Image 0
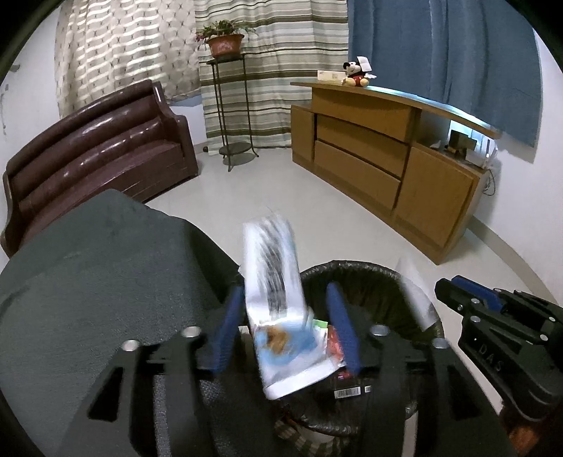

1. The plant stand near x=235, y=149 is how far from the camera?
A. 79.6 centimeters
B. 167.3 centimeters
B
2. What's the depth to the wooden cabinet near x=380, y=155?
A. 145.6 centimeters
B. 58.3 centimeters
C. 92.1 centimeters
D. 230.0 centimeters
C
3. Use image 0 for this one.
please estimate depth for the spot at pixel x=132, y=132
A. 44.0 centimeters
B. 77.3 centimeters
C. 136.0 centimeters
C
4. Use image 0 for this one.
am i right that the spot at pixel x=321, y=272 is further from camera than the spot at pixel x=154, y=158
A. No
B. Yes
A
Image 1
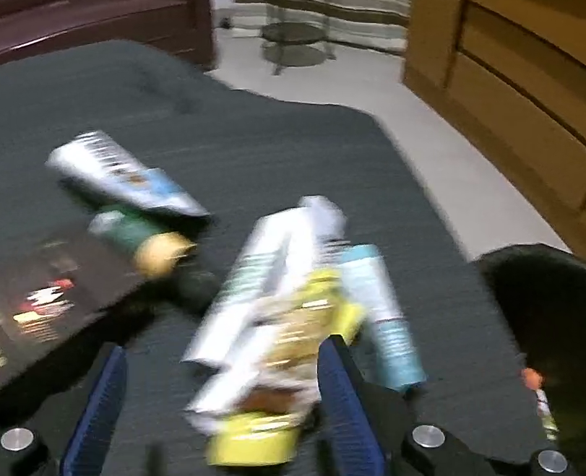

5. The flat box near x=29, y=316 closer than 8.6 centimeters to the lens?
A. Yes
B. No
B
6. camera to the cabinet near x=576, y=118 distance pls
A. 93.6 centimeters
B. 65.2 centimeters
A
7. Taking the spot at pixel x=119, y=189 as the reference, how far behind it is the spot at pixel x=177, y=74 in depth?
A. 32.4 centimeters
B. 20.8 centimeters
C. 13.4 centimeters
B
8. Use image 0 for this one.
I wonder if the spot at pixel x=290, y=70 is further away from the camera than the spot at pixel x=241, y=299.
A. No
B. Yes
B
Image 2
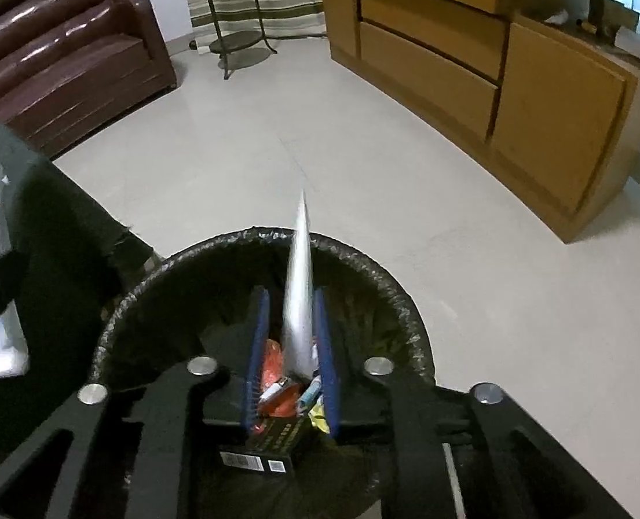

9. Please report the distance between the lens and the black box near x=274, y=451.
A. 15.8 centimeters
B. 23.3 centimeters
B
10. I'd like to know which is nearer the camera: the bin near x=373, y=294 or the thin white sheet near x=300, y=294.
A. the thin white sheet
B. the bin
A
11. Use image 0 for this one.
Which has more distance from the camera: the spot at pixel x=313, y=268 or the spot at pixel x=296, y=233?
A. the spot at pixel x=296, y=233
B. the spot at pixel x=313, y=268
A
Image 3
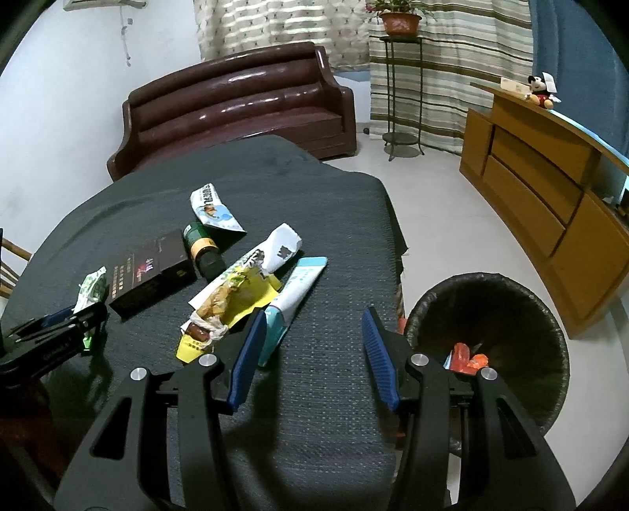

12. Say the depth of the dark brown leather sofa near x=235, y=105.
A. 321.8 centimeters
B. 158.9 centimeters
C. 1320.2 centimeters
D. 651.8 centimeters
B
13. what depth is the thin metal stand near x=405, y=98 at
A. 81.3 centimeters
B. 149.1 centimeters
B
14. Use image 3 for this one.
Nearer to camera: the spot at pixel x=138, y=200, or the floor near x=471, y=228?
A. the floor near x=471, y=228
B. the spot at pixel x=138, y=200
B
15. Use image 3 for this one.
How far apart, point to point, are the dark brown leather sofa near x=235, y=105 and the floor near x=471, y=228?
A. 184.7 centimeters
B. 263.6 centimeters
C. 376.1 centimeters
A
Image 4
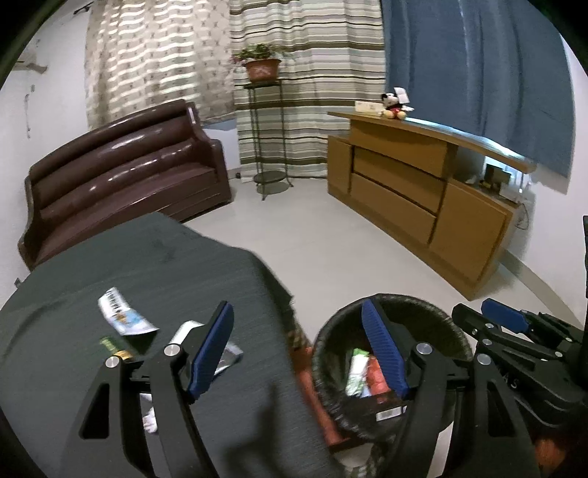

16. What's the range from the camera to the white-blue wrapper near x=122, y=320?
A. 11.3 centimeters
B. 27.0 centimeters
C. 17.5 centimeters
C
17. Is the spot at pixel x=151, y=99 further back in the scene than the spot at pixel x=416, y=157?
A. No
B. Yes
B
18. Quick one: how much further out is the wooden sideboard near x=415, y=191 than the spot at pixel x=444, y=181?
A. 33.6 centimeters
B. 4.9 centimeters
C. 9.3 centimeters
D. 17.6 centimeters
D
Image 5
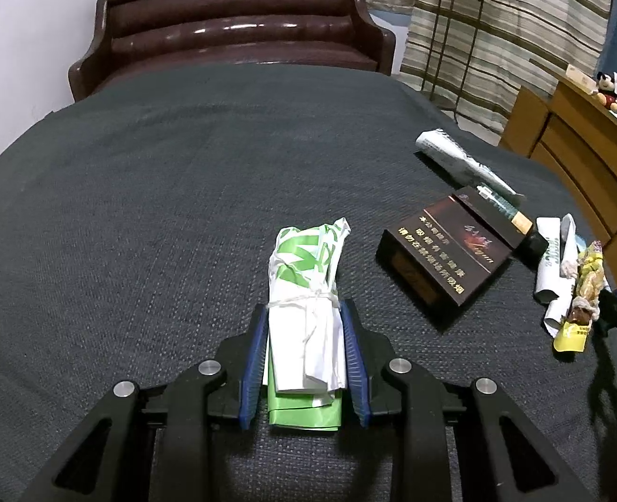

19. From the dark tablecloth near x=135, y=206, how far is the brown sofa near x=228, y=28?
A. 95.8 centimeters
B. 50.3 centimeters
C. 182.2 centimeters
C
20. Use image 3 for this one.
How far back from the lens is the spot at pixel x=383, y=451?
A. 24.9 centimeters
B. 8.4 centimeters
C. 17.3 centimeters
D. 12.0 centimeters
B
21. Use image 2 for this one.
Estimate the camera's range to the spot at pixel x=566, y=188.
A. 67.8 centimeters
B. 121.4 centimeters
A
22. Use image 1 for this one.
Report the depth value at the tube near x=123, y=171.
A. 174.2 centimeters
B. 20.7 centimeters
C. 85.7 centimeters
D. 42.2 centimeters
B
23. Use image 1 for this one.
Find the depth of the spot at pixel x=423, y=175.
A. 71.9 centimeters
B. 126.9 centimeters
B
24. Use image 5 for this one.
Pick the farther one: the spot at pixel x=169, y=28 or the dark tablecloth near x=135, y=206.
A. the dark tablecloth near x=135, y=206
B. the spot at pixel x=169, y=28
B
